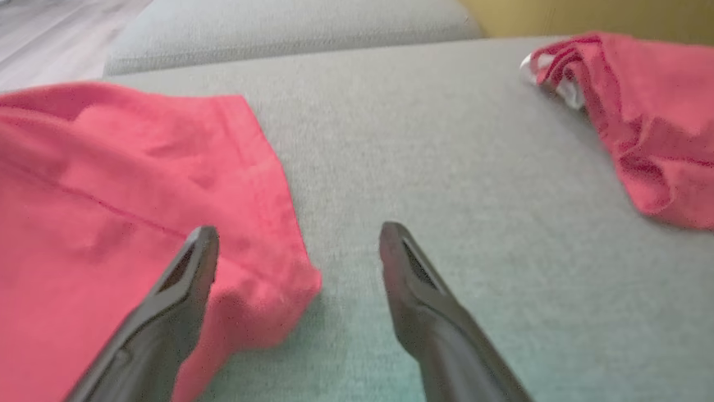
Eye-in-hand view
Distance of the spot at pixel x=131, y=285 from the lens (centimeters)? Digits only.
14.2
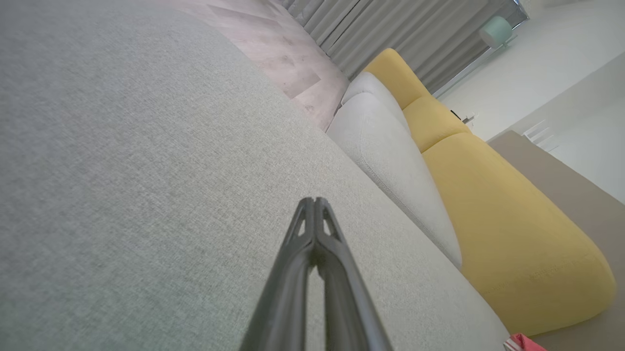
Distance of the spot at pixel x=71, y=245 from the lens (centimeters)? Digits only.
9.7
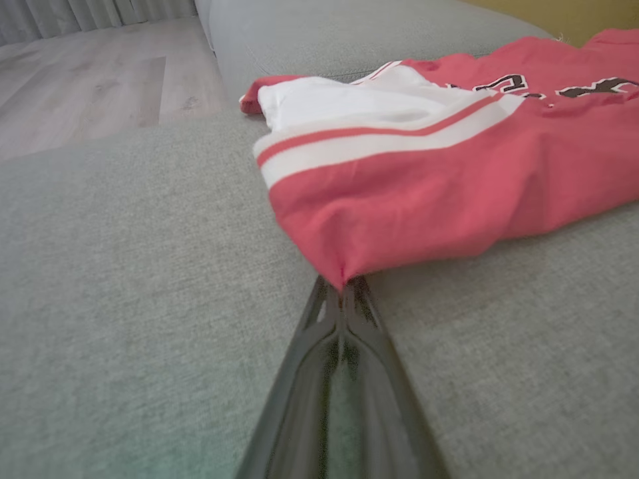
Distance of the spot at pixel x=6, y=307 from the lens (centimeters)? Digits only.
11.1
